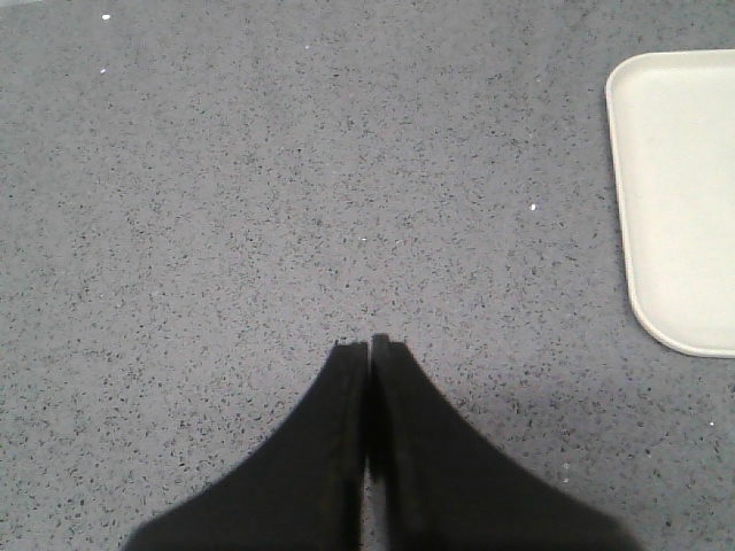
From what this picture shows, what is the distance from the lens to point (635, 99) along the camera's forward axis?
0.39 metres

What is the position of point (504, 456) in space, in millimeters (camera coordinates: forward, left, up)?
(76, -18, -28)

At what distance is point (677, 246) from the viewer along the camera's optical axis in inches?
13.28

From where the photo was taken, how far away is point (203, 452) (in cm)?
32.4

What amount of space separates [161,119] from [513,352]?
0.33 m

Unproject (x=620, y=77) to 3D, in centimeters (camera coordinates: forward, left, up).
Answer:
(39.9, -17.7, 12.1)

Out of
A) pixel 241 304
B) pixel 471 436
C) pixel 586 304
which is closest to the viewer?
pixel 471 436

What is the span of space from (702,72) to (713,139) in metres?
0.06

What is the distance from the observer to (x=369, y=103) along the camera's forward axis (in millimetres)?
437

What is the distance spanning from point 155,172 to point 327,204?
145mm

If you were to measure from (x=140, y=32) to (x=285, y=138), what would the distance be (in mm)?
210

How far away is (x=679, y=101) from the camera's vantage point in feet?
1.27

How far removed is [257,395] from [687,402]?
23.5 centimetres

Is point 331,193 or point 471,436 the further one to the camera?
point 331,193

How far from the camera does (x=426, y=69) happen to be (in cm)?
44.5

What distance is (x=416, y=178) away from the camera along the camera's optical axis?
395 mm

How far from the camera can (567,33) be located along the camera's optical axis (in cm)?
43.9

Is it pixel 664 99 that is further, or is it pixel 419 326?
pixel 664 99

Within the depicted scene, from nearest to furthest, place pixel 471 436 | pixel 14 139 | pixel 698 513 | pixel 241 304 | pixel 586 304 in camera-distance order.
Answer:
pixel 471 436, pixel 698 513, pixel 586 304, pixel 241 304, pixel 14 139

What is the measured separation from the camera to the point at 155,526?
6.1 cm

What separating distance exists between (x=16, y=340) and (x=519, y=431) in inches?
12.96

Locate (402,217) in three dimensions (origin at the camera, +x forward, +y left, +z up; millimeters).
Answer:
(380, -23, 22)

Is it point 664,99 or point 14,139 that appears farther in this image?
point 14,139
